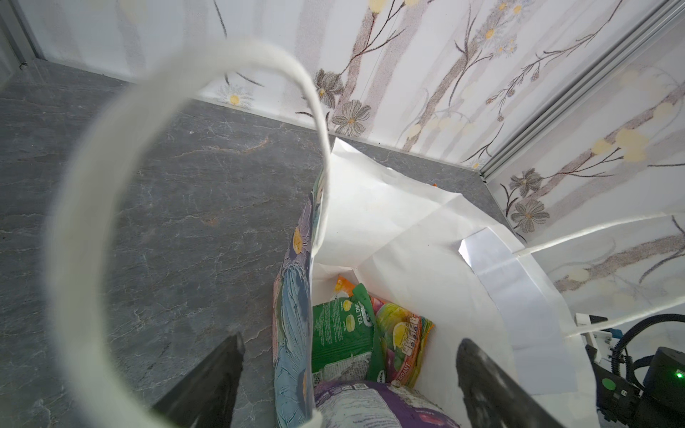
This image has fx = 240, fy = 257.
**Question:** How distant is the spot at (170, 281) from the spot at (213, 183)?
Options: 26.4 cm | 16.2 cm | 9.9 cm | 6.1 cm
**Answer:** 16.2 cm

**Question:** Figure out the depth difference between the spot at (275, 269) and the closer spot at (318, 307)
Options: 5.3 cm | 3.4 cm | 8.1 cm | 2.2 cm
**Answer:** 5.3 cm

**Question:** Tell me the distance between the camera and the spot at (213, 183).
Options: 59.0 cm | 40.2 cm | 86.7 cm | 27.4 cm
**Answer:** 40.2 cm

